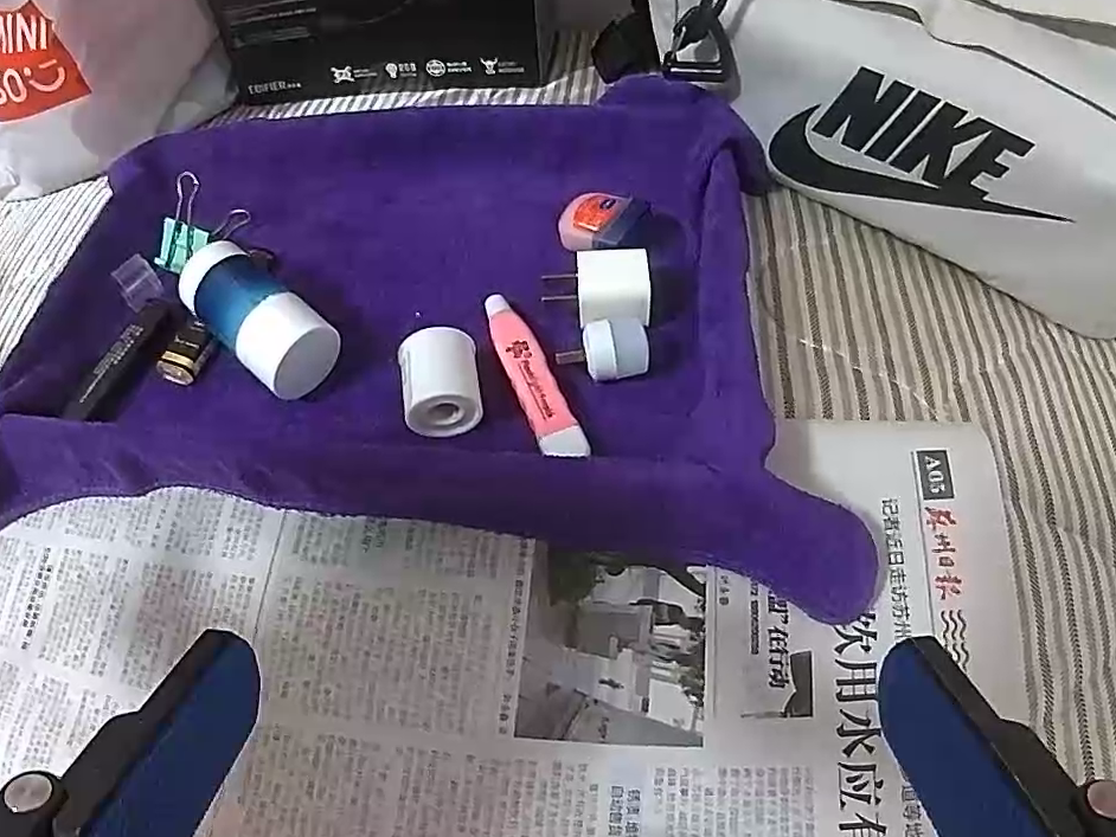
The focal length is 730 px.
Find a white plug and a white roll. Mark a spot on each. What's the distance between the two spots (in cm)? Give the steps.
White plug: pixel (611, 283), depth ≈ 28.0 cm
White roll: pixel (442, 379), depth ≈ 25.7 cm
Offset in the image plane ≈ 7.3 cm
Depth offset = 28.0 − 25.7 = 2.3 cm
Total distance = √(offset in the image plane² + depth offset²) = √(7.3² + 2.3²) = 7.7 cm
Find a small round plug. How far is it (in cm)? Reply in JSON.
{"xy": [615, 351], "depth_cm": 26.8}
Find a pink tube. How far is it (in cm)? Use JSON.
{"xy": [534, 377], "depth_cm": 27.3}
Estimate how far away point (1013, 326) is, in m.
0.301
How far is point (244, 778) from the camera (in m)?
0.208
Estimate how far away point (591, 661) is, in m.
0.231
